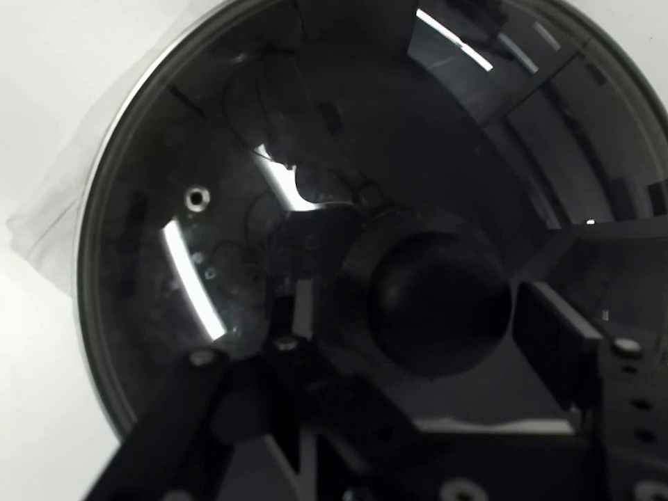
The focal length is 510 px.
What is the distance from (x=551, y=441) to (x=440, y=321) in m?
0.065

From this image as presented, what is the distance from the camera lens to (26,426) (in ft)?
0.999

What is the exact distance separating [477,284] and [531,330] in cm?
2.2

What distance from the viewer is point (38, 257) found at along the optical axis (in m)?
0.297

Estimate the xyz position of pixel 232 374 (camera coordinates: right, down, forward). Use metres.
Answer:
(-0.023, 0.028, 0.114)

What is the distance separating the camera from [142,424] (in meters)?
0.093

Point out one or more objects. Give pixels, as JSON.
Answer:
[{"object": "lid", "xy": [364, 126]}]

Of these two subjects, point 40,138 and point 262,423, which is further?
point 40,138

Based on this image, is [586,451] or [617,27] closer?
[586,451]

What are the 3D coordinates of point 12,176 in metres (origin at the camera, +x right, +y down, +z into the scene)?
(-0.186, -0.043, 0.292)

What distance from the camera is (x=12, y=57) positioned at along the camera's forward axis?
28.7cm

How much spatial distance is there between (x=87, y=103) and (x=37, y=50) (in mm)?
39

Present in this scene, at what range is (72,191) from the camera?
0.295 m

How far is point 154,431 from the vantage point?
0.092m

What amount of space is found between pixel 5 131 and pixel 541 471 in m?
0.320

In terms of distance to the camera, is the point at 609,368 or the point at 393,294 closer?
the point at 609,368

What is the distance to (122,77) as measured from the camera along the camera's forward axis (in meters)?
0.293

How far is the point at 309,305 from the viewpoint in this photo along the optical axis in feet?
0.472
